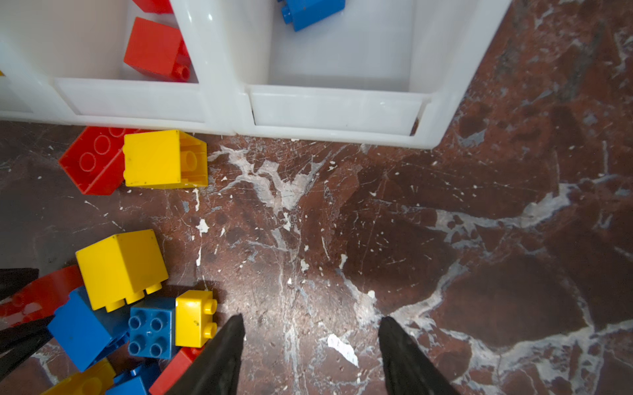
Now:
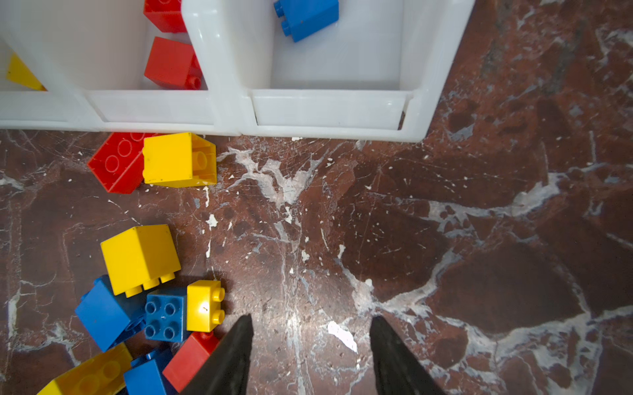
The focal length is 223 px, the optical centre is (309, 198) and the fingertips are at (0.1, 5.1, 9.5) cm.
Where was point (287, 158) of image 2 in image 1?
[286, 159]
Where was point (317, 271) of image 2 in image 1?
[317, 282]
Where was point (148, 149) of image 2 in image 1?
[130, 147]
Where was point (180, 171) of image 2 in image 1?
[167, 174]
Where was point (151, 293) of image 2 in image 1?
[135, 306]
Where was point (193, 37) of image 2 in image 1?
[180, 19]
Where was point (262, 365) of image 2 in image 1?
[258, 380]
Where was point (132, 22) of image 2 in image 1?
out of view
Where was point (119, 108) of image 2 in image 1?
[94, 99]
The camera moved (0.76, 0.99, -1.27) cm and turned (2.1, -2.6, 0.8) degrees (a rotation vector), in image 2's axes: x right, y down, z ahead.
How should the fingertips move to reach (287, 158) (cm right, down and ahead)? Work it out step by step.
In image 1: (286, 159)
Lens distortion: small
Without the rotation = (286, 159) rotated by (-2.1, 2.6, -0.8) degrees = (296, 168)
Shift in y = 168 - 158 = 10 px
Pixels from centre = 168 - 198 = -30 px
Depth = (focal length × move down - pixels from centre × move ahead) / shift = (223 × 0.99 - (-30) × (-1.27)) / 10 = (220.77 - 38.1) / 10 = 182.67 / 10 = 18.3 cm
Right of the camera ≈ -1.8 cm
Down from the camera ≈ -3.1 cm
From the fingertips = (right, down, depth) - fingertips = (-1.8, -3.1, 18.3) - (0.1, 5.1, 9.5) = (-1.9, -8.2, 8.8) cm
Would closing now pinch that exact spot? no
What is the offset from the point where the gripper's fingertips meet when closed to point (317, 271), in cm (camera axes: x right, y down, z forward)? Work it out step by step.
In image 1: (317, 282)
Lens distortion: small
Without the rotation = (317, 282) rotated by (-2.1, 2.6, -0.8) degrees = (329, 292)
Shift in y = 292 - 271 = 21 px
Pixels from centre = 292 - 198 = 94 px
Depth = (focal length × move down - pixels from centre × move ahead) / shift = (223 × 0.99 - 94 × (-1.27)) / 21 = (220.77 - (-119.38)) / 21 = 340.15 / 21 = 16.2 cm
Right of the camera ≈ 0.6 cm
Down from the camera ≈ 5.0 cm
From the fingertips = (right, down, depth) - fingertips = (0.6, 5.0, 16.2) - (0.1, 5.1, 9.5) = (0.5, -0.1, 6.7) cm
Would closing now pinch that exact spot? no
